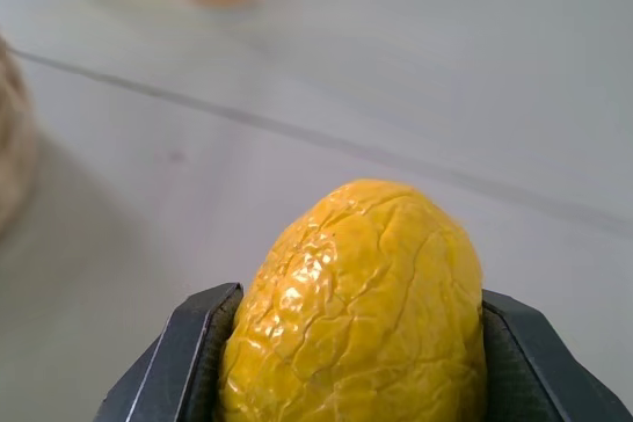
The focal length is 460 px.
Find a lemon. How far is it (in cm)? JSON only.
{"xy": [353, 402], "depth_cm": 6.0}
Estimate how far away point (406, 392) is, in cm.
6.3
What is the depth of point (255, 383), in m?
0.07
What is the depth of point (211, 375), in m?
0.07
